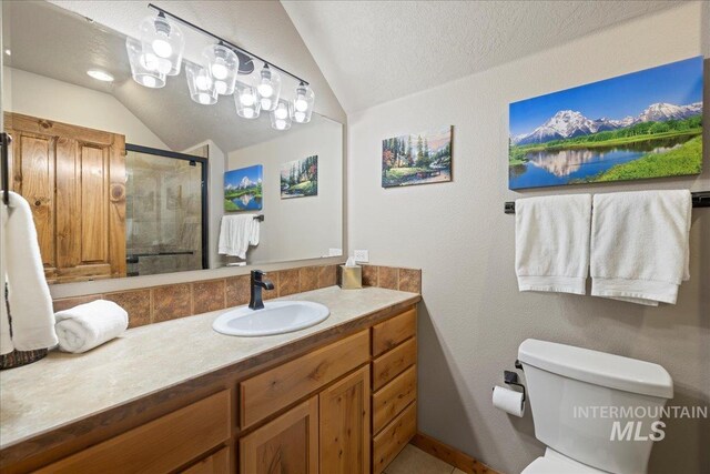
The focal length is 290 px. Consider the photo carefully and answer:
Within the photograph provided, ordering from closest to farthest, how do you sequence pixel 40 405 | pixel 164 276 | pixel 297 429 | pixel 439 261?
pixel 40 405, pixel 297 429, pixel 164 276, pixel 439 261

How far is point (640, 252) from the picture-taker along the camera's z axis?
43.0 inches

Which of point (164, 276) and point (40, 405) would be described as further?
point (164, 276)

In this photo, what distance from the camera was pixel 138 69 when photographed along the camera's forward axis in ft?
3.76

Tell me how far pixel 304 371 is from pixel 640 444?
1.18m

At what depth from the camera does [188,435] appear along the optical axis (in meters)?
0.76

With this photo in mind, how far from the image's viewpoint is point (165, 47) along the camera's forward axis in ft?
3.88

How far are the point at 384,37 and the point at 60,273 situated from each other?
1744mm

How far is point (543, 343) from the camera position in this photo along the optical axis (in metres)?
1.29

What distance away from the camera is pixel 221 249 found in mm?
1426

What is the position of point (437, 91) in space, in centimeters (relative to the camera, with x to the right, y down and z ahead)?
(46, -82, 165)

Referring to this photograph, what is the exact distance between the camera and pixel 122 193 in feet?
3.72

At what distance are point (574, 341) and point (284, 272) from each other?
56.8 inches

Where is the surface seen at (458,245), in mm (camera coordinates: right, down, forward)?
(561, 48, 1587)

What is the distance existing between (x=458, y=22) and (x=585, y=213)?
1034mm

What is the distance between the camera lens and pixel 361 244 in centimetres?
200

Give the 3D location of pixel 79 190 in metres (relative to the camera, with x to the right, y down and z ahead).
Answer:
(-0.98, -0.17, 1.04)

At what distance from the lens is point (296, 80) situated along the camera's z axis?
1721 mm

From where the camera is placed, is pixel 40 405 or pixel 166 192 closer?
pixel 40 405

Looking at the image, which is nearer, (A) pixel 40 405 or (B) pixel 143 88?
(A) pixel 40 405

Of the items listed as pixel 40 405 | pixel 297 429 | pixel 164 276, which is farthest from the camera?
pixel 164 276

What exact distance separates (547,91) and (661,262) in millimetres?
838

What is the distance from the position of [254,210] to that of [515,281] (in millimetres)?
1377
